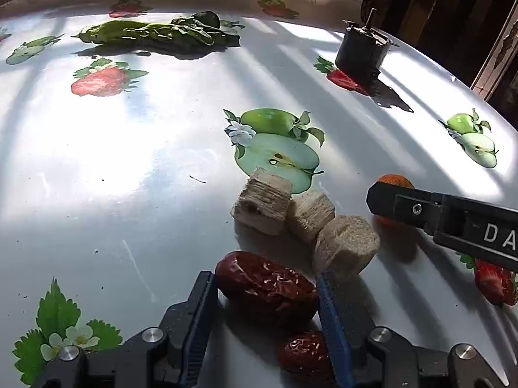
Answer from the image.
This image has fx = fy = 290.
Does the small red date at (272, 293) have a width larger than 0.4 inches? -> yes
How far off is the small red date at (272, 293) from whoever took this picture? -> Roughly 11.0 centimeters.
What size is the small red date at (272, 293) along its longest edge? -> Approximately 4.5 centimeters.
